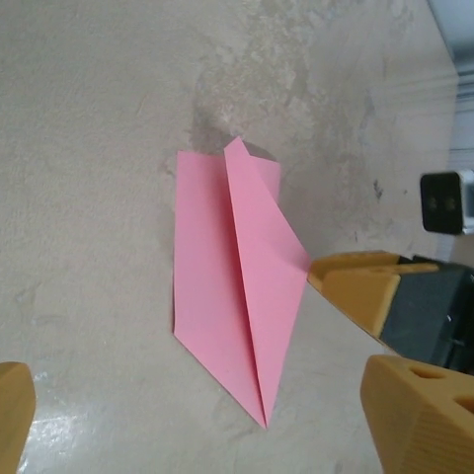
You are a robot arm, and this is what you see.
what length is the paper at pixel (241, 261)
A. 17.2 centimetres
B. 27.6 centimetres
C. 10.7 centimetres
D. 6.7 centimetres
A

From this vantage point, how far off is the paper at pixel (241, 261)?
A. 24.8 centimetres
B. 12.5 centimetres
A

